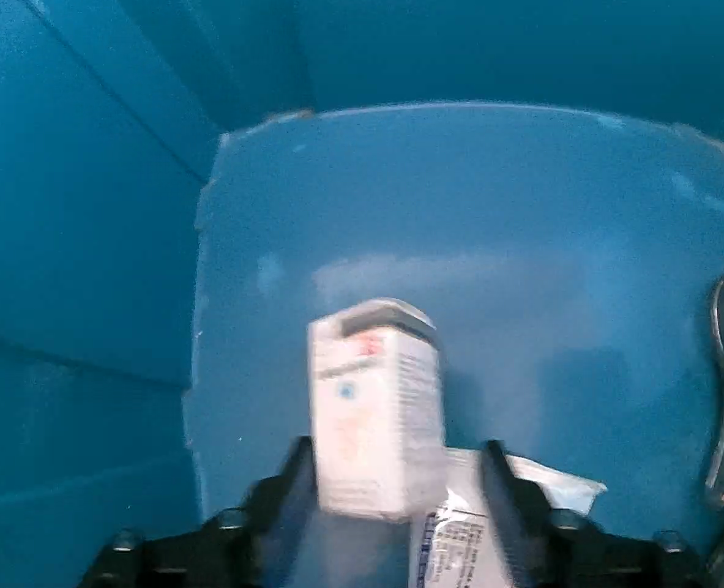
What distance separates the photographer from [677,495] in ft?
0.314

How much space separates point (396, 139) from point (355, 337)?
10.4cm

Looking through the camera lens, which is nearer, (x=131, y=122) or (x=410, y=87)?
(x=131, y=122)

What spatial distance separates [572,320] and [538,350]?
0.062ft

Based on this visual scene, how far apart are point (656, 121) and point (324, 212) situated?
0.184 m

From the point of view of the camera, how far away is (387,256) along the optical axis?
0.494ft

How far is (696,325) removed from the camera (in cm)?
11.4

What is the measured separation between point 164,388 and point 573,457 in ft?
0.546

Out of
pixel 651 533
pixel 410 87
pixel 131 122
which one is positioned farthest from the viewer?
pixel 410 87

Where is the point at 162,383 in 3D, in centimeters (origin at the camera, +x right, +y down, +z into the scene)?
(-8.6, 3.4, 14.1)

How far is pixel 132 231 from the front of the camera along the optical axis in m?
0.133

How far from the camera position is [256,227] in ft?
0.553

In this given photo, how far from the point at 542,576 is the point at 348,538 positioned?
8.7 cm

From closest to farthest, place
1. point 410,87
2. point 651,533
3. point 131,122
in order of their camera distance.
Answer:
point 651,533 < point 131,122 < point 410,87

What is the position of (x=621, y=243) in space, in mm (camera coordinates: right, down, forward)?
(108, -26, 131)

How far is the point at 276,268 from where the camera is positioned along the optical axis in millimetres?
160

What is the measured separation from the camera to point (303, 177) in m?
0.171

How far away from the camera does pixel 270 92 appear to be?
16.9 cm

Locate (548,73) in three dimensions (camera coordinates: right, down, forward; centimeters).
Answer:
(8.4, -11.0, 14.2)

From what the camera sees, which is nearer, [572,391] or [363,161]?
[572,391]

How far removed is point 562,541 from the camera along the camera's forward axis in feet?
0.207
